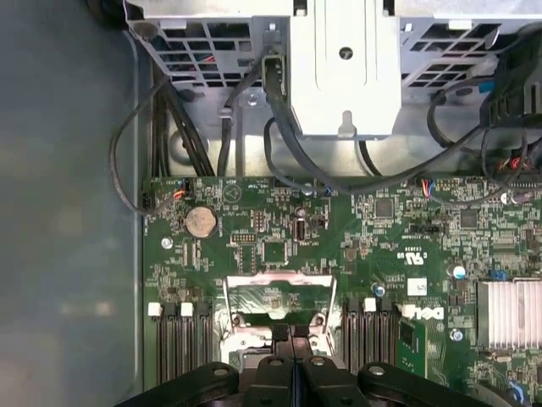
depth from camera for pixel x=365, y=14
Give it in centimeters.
about 14.6 cm
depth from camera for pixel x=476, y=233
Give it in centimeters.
about 22.6 cm
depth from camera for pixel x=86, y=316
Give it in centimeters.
about 15.9 cm
